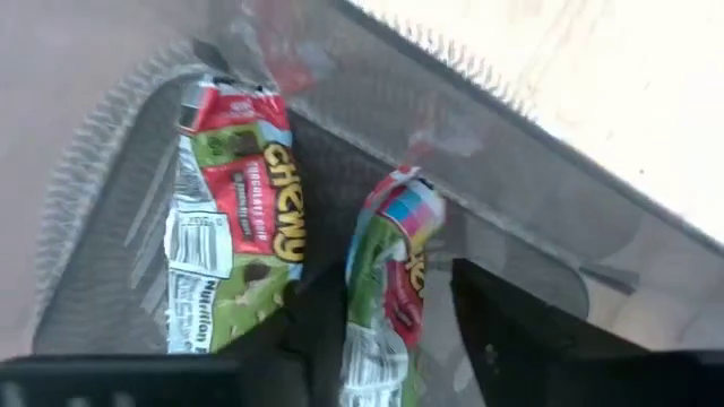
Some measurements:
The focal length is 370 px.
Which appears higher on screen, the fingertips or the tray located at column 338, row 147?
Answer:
the tray located at column 338, row 147
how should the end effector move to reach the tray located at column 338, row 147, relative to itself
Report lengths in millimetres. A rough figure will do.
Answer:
19 left; 33 up; 21 forward
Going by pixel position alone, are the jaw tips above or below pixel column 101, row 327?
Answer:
above
